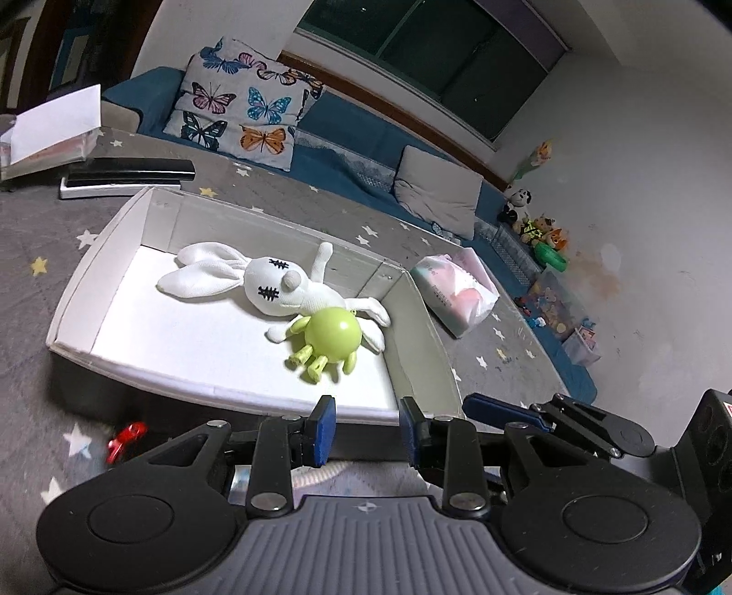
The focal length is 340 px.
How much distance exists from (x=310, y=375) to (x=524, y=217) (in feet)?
8.210

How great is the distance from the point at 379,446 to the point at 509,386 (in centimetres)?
30.7

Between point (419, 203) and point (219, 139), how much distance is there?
1176 mm

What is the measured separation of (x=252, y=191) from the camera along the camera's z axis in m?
0.454

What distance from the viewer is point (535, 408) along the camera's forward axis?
7.72 inches

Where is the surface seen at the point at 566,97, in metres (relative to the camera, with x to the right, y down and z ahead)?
(1.683, -1.911, 2.056)

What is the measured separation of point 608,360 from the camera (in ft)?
5.576

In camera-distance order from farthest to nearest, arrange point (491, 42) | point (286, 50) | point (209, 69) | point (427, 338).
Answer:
point (491, 42), point (286, 50), point (209, 69), point (427, 338)

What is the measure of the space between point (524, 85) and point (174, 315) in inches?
133.33

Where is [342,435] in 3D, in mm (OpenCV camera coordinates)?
(-17, 72, 210)

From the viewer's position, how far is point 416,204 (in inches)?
74.72

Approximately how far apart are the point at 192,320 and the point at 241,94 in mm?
1418

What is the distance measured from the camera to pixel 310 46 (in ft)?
5.453

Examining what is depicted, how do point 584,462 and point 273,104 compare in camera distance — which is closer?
point 584,462

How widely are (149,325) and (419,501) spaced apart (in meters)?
0.249

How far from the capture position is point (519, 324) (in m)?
0.676

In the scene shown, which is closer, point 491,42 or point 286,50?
point 286,50

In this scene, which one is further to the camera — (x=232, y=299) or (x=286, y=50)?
(x=286, y=50)

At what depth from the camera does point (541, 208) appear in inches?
88.43

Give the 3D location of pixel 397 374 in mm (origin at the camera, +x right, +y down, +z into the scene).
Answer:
(28, 52, 333)

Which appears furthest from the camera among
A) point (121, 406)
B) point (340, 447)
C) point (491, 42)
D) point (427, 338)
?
point (491, 42)

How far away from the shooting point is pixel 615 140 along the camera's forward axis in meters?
1.713

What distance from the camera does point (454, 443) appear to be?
90mm
